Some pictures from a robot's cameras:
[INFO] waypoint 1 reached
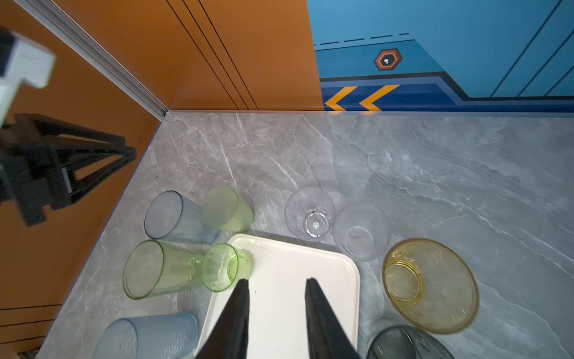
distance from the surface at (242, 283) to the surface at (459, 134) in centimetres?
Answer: 48 cm.
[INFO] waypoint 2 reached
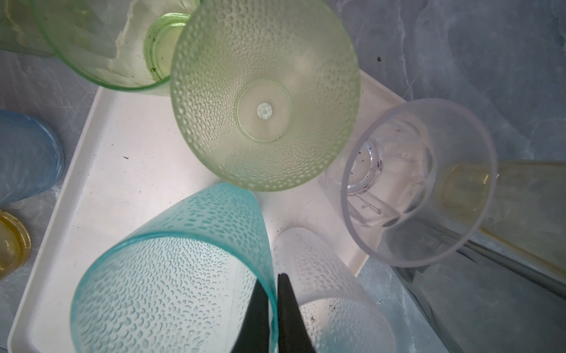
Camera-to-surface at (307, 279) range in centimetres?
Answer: 11 cm.
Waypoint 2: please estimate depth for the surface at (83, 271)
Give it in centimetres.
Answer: 19 cm.
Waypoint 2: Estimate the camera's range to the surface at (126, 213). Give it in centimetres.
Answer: 18 cm.
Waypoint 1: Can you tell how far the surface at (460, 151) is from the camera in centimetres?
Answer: 38 cm.
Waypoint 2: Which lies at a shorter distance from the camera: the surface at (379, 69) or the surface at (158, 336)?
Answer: The surface at (158, 336).
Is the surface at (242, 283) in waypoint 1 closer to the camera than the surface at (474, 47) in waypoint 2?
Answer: Yep.
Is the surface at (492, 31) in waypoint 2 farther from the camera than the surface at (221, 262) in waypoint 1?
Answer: Nope.
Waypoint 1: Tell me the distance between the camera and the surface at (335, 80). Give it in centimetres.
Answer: 45 cm.
